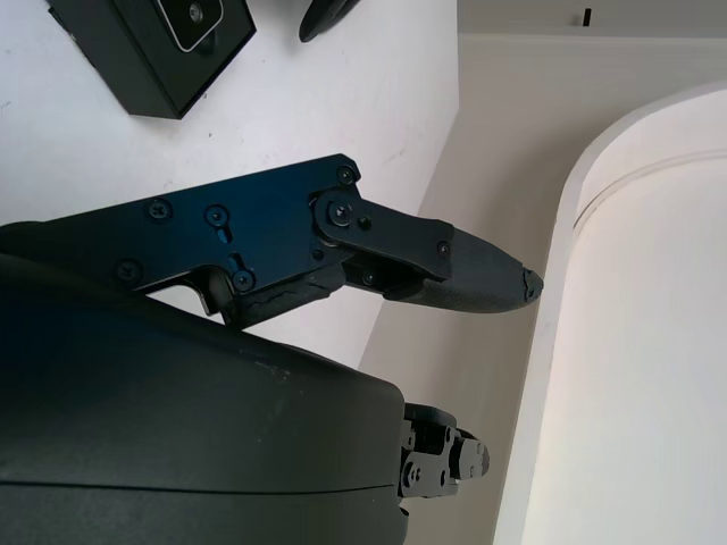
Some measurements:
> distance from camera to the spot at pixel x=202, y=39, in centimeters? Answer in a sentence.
The camera is separated from the spot at pixel x=202, y=39 by 23.7 cm.
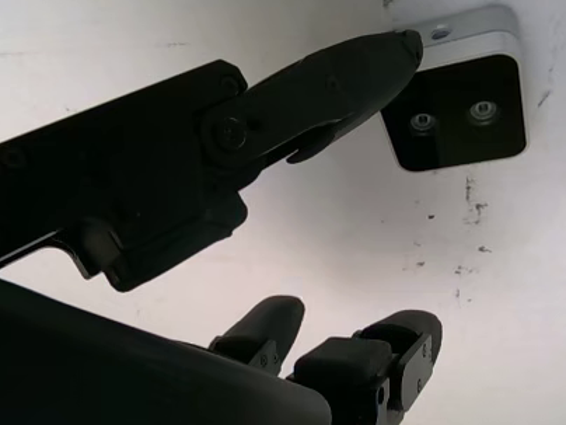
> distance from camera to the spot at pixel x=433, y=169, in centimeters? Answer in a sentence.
The camera is separated from the spot at pixel x=433, y=169 by 19.6 cm.
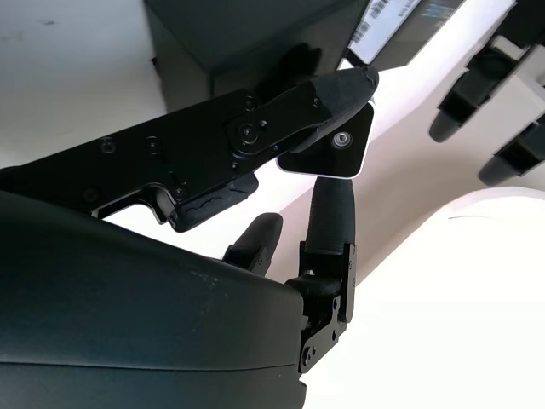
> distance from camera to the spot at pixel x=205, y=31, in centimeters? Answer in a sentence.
The camera is separated from the spot at pixel x=205, y=31 by 11.1 cm.
